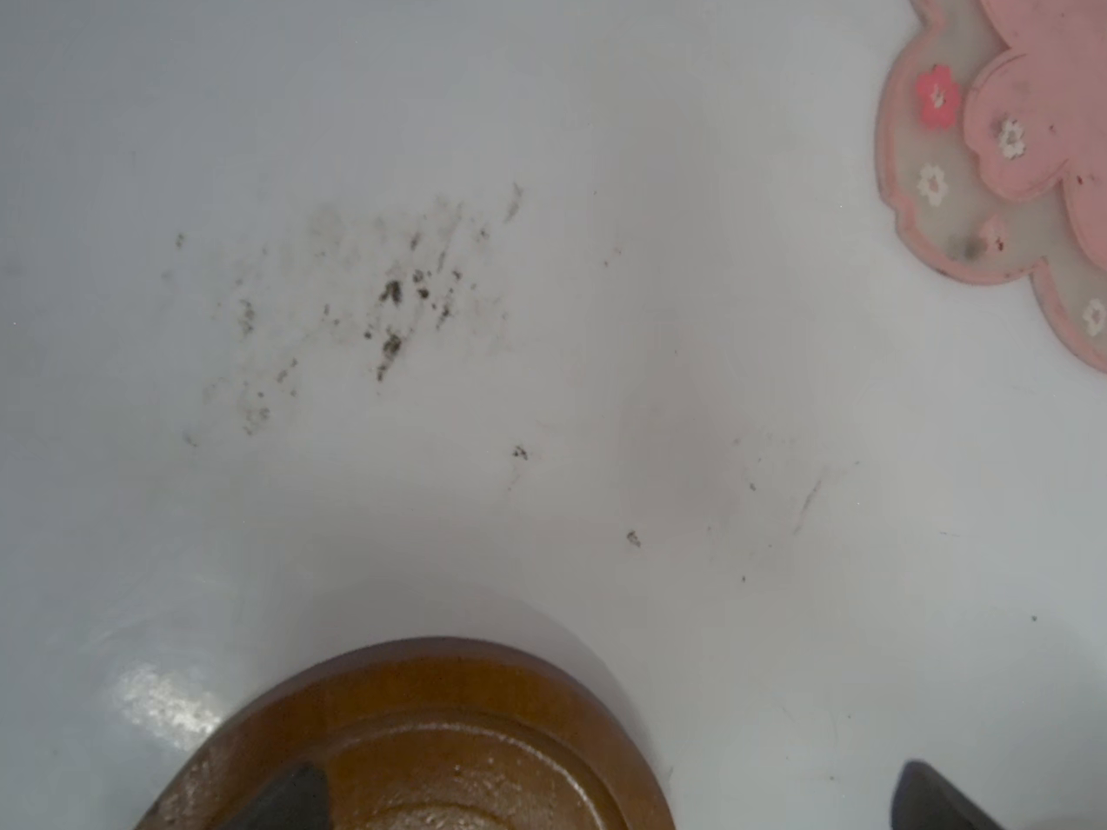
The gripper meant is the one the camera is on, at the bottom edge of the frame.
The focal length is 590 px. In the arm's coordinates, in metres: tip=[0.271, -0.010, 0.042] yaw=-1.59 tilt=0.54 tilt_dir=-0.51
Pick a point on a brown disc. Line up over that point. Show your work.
Brown disc: pixel (472, 773)
Going straight down, the gripper lands at: (571, 738)
Error right in the image ≈ -0.019 m
Error up in the image ≈ -0.004 m
Image right, in the arm's axes = (cos(yaw), sin(yaw)) = (cos(-1.59), sin(-1.59)) = (-0.019, -1.000)
Image up, in the arm's axes = (-sin(yaw), cos(yaw)) = (1.000, -0.019)
Move = error right × image right + error up × image up = -0.019 × (-0.019, -1.000) + (-0.004) × (1.000, -0.019) = (-0.004, 0.019) m
Goal = tip + move = (0.271, -0.010) + (-0.004, 0.019) = (0.267, 0.009) m
Distance to move = √((-0.004)² + 0.019²) = 0.019 m
Lined up already (within 0.02 m)? 0.019 < 0.02, so yes
